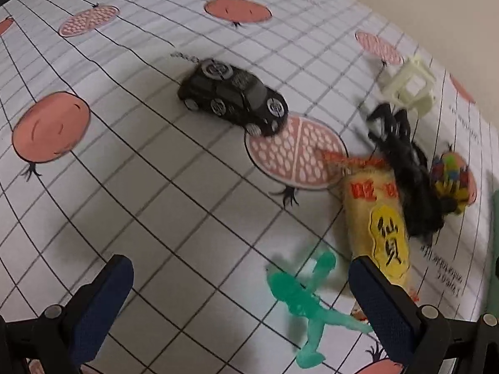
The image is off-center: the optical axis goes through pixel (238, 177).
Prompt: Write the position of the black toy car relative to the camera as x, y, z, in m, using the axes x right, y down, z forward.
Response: -0.011, -0.056, 0.142

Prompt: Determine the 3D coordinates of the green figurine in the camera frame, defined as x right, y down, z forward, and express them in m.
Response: 0.034, 0.063, 0.124

